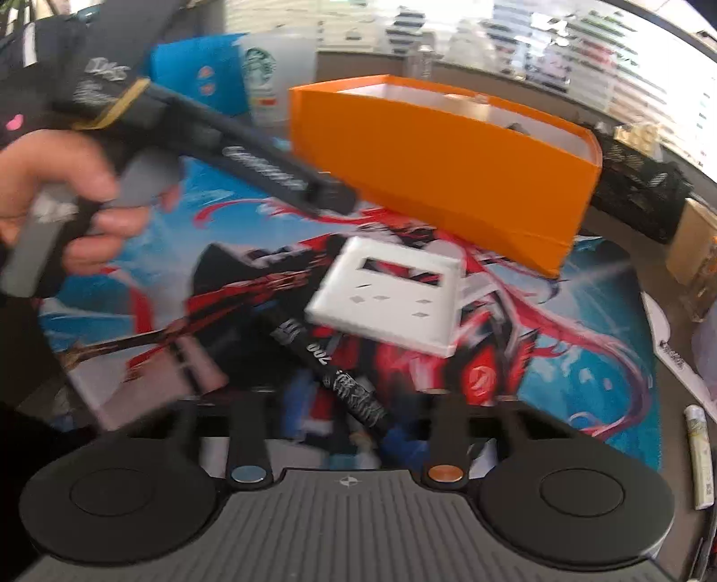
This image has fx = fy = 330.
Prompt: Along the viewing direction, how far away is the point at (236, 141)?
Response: 11.8cm.

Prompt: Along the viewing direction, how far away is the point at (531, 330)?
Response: 19.7cm.

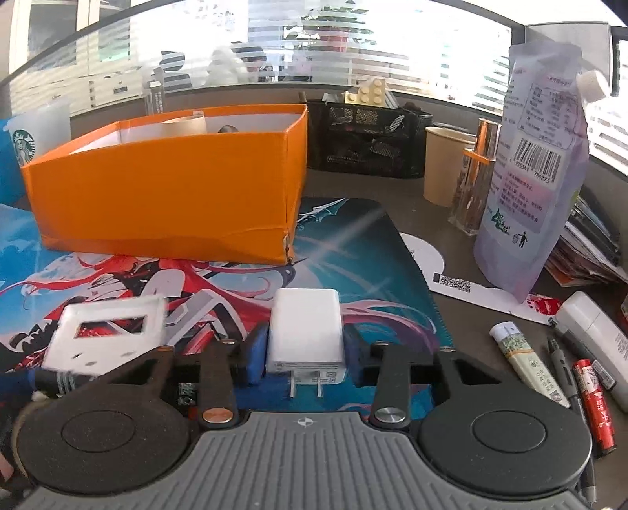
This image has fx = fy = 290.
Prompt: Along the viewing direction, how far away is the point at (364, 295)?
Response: 20.3cm.

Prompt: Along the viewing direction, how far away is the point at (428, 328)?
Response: 17.6cm.

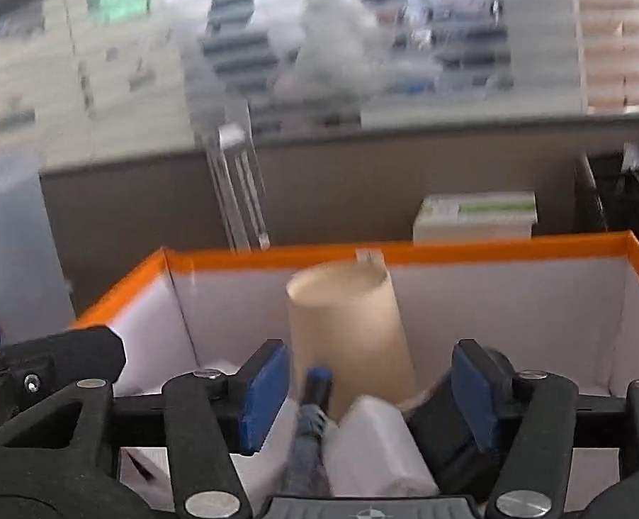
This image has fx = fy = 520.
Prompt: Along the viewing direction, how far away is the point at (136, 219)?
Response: 55.2cm.

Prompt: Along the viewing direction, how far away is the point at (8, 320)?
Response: 40.9cm.

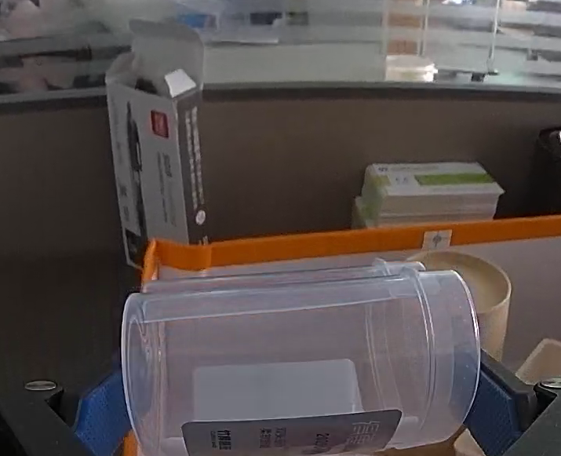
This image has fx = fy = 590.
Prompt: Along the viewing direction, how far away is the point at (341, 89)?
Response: 41.4cm.

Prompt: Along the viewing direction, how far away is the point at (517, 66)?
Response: 42.1cm.

